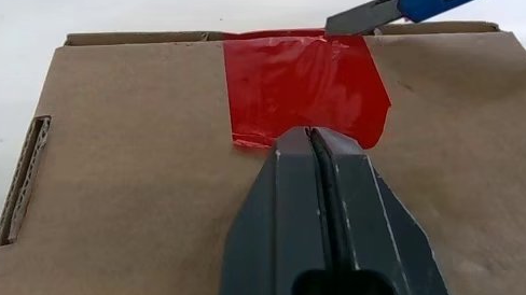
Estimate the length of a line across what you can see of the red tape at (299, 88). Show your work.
Actual span: about 4.6 cm
Opposite edges: (228, 89), (385, 88)
Apparent span = sqrt((385 - 228)^2 + (89 - 88)^2) = 157 px
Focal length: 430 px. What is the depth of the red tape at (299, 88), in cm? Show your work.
Distance = focal length * actual span / apparent span = 430 * 4.6 / 157 = 12.6 cm
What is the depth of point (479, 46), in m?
0.140
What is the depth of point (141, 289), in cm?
8.4
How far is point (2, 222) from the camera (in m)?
0.091
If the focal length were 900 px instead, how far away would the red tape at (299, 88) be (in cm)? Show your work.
Distance = focal length * actual span / apparent span = 900 * 4.6 / 157 = 26.4 cm
